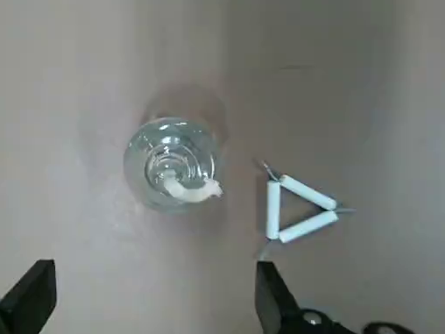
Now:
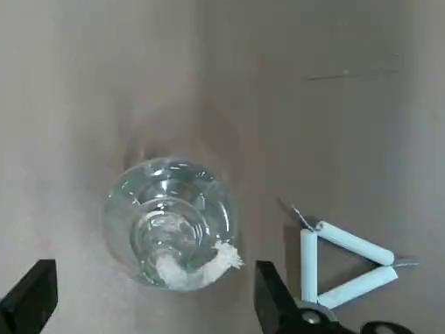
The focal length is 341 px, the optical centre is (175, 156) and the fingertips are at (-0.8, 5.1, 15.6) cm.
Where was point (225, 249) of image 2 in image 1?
[211, 182]
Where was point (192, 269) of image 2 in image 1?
[188, 188]
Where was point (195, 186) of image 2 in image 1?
[192, 140]
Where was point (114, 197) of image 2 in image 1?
[133, 147]
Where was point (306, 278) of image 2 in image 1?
[270, 217]
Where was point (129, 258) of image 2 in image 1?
[142, 187]
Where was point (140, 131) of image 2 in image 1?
[155, 100]
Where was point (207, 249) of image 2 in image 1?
[198, 181]
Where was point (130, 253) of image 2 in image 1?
[145, 182]
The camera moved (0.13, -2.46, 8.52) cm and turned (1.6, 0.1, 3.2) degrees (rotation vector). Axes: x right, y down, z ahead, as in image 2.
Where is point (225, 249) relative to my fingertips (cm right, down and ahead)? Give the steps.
Match in image 1: (211, 182)
Lens distortion: small
Without the rotation = (211, 182) rotated by (-1.6, -0.1, -3.2) degrees = (212, 190)
Parallax in y = 190 − 249 = -59 px
Pixels from centre = 190 − 156 = 34 px
Depth = (focal length × move down − pixels from centre × move ahead) ÷ parallax = (341 × (-2.46) − 34 × 8.52) ÷ (-59) = (-838.86 − 289.68) ÷ (-59) = -1128.54 ÷ (-59) = 19.1 cm
Right of the camera = (x − centre x) × depth ÷ focal length = (225 − 175) × 19.1 ÷ 341 = 2.8 cm
Down from the camera = (y − centre y) × depth ÷ focal length = (249 − 156) × 19.1 ÷ 341 = 5.2 cm
From the fingertips = (right, down, depth) − fingertips = (2.8, 5.2, 19.1) − (-0.8, 5.1, 15.6) = (3.6, 0.1, 3.5) cm
Would the fingertips close on that exact spot? no
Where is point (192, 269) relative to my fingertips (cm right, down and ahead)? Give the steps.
Match in image 1: (188, 188)
Lens distortion: small
Without the rotation = (188, 188) rotated by (-1.6, -0.1, -3.2) degrees = (189, 197)
Parallax in y = 197 − 269 = -72 px
Pixels from centre = 197 − 156 = 41 px
Depth = (focal length × move down − pixels from centre × move ahead) ÷ parallax = (341 × (-2.46) − 41 × 8.52) ÷ (-72) = (-838.86 − 349.32) ÷ (-72) = -1188.18 ÷ (-72) = 16.5 cm
Right of the camera = (x − centre x) × depth ÷ focal length = (192 − 175) × 16.5 ÷ 341 = 0.8 cm
Down from the camera = (y − centre y) × depth ÷ focal length = (269 − 156) × 16.5 ÷ 341 = 5.5 cm
From the fingertips = (right, down, depth) − fingertips = (0.8, 5.5, 16.5) − (-0.8, 5.1, 15.6) = (1.6, 0.4, 0.9) cm
Would the fingertips close on that exact spot? maybe
